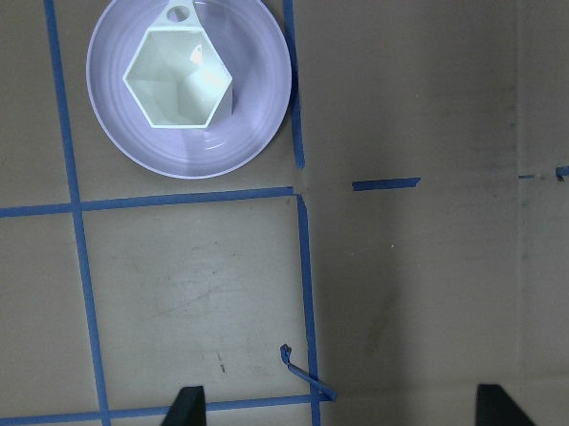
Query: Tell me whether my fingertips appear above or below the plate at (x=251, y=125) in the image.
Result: Below
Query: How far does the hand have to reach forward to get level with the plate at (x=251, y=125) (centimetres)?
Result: 31.9 cm
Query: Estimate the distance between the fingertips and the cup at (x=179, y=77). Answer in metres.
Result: 0.386 m
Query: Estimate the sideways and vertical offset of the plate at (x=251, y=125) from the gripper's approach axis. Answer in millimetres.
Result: Left: 75 mm / up: 132 mm
